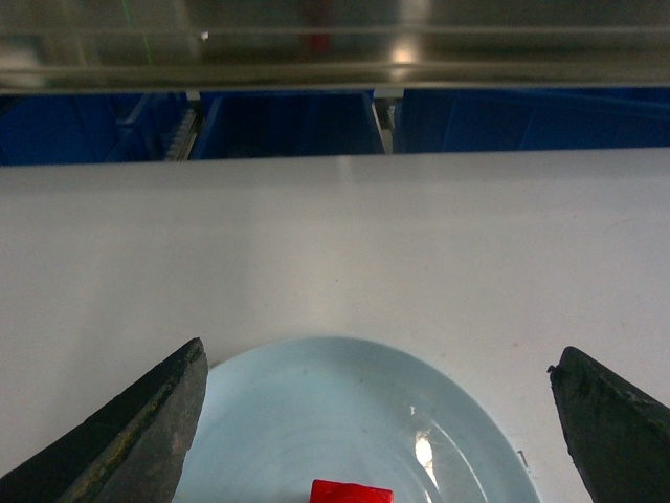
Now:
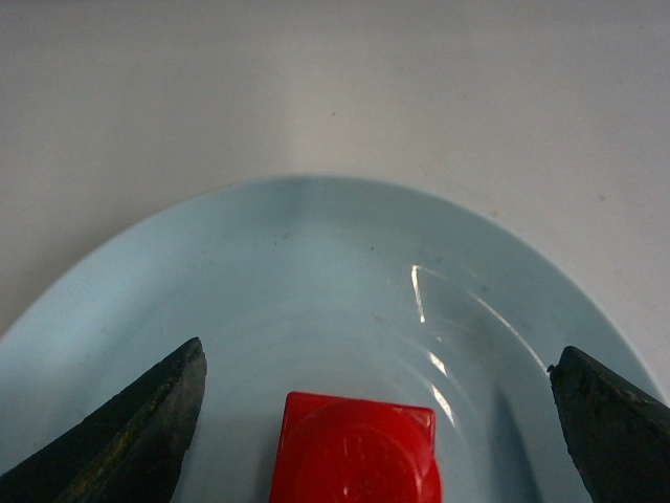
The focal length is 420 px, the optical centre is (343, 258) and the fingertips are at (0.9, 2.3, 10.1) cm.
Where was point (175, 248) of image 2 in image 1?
[234, 381]
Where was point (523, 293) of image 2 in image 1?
[457, 416]
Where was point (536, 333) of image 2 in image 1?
[466, 444]
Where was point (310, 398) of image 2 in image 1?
[326, 483]
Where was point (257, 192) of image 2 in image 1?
[289, 344]
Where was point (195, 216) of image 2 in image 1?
[247, 360]
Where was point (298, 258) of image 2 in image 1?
[313, 386]
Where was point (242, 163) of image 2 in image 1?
[274, 315]
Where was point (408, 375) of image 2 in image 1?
[383, 470]
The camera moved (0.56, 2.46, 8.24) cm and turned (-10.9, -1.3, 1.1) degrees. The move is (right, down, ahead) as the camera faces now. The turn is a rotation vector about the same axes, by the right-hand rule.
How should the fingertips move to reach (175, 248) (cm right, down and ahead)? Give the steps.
Match in image 1: (234, 381)
Lens distortion: small
With the camera's turn undone = (234, 381) rotated by (10.9, 1.3, -1.1) degrees = (249, 299)
Shift in x = 249 − 175 = 74 px
Pixels from centre = 249 − 343 = -94 px
Depth = (focal length × move right − pixels from centre × move ahead) / shift = (420 × 0.56 − (-94) × 8.24) / 74 = (235.2 − (-774.56)) / 74 = 1009.76 / 74 = 13.6 cm
Right of the camera = (x − centre x) × depth / focal length = (175 − 343) × 13.6 / 420 = -5.4 cm
Down from the camera = (y − centre y) × depth / focal length = (248 − 258) × 13.6 / 420 = -0.3 cm
Offset = (right, down, depth) − fingertips = (-5.4, -0.3, 13.6) − (0.9, 2.3, 10.1) = (-6.3, -2.6, 3.5) cm
Is that point where the fingertips would close? no
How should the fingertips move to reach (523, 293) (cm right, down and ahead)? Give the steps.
Match in image 1: (457, 416)
Lens distortion: small
With the camera's turn undone = (457, 416) rotated by (10.9, 1.3, -1.1) degrees = (463, 328)
Shift in x = 463 − 523 = -60 px
Pixels from centre = 463 − 343 = 120 px
Depth = (focal length × move right − pixels from centre × move ahead) / shift = (420 × 0.56 − 120 × 8.24) / (-60) = (235.2 − 988.8) / (-60) = -753.6 / (-60) = 12.6 cm
Right of the camera = (x − centre x) × depth / focal length = (523 − 343) × 12.6 / 420 = 5.4 cm
Down from the camera = (y − centre y) × depth / focal length = (293 − 258) × 12.6 / 420 = 1.1 cm
Offset = (right, down, depth) − fingertips = (5.4, 1.1, 12.6) − (0.9, 2.3, 10.1) = (4.5, -1.2, 2.5) cm
Is that point where the fingertips would close? no
